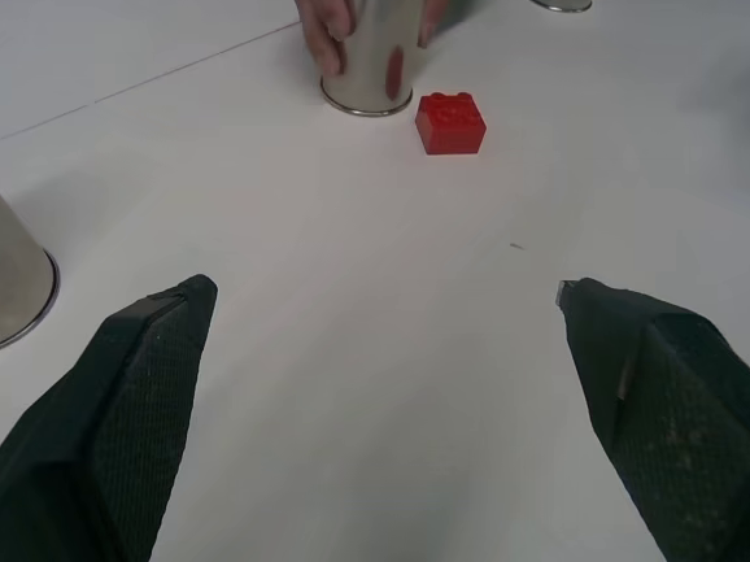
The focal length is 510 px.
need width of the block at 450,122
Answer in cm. approx. 4.0 cm
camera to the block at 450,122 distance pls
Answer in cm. approx. 29.1 cm
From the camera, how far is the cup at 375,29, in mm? approx. 291 mm
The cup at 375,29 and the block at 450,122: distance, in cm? approx. 6.9 cm
